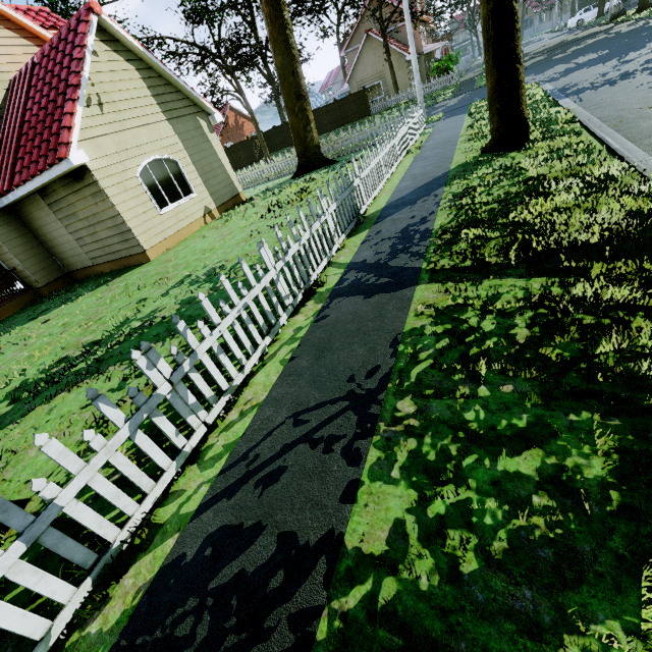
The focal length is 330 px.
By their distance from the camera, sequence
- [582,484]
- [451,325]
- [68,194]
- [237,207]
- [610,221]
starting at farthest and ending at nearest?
[237,207]
[68,194]
[610,221]
[451,325]
[582,484]

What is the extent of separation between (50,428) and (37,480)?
274 centimetres

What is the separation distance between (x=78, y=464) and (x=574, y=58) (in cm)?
2550

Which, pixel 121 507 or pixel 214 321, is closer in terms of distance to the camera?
pixel 121 507

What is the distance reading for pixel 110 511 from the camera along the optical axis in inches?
110

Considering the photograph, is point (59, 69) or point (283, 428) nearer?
point (283, 428)

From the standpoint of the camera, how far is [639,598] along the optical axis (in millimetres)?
1455

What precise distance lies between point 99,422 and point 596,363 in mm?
4982

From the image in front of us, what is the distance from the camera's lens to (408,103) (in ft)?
95.6

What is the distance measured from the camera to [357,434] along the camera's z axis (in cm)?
261

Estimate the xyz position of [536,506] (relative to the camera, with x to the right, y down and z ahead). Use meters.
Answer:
(1.19, 1.02, 1.85)

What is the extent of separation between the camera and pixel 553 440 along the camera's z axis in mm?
2107

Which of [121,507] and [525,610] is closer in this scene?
[525,610]

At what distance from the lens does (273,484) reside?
250 centimetres

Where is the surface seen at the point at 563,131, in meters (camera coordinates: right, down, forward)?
(5.24, -4.27, 7.18)

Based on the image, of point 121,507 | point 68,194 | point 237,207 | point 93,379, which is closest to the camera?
point 121,507

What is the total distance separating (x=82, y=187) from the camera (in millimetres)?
9781

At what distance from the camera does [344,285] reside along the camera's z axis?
4781mm

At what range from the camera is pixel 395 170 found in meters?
9.64

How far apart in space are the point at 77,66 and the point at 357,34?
37.1 m

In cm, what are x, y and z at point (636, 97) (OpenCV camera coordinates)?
(741, -546, 779)

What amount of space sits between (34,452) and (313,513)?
371 centimetres

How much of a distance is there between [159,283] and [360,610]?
7894 millimetres
